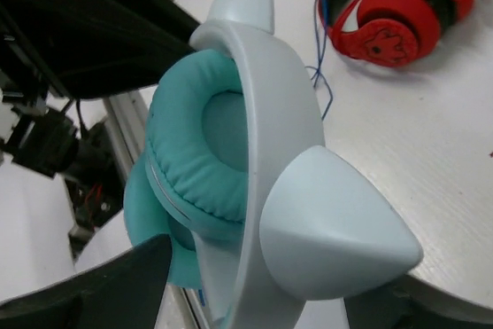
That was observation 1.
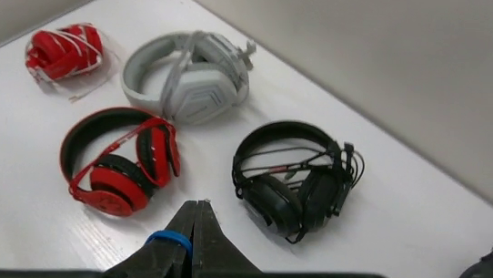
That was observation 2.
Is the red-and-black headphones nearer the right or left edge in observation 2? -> left
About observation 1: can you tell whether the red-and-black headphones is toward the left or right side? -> right
